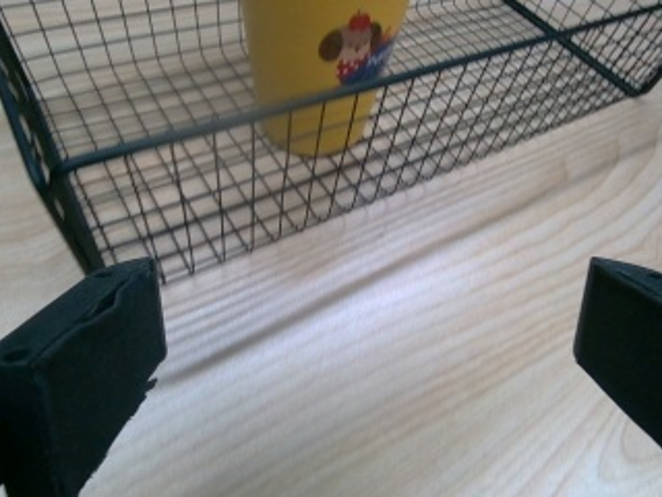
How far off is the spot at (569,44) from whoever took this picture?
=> 34.6 cm
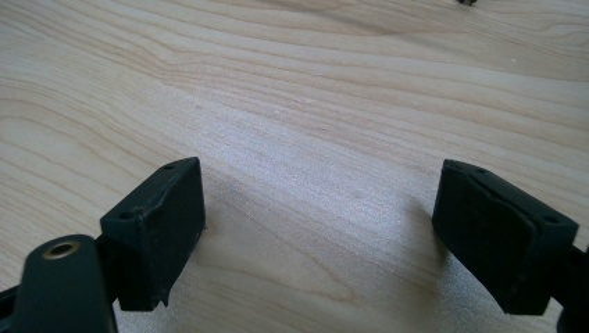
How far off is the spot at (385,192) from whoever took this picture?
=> 10.8 cm
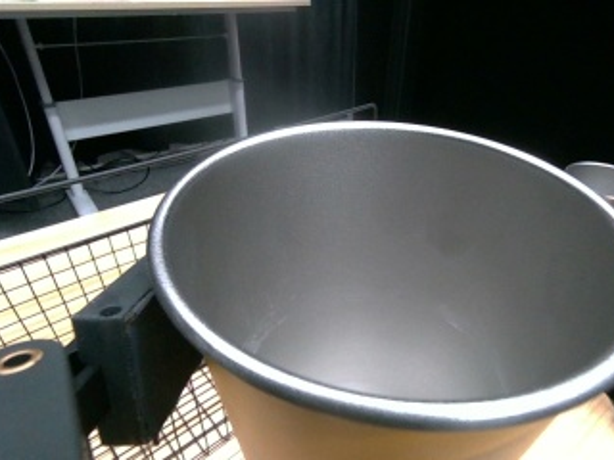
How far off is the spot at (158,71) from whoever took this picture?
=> 188.6 cm
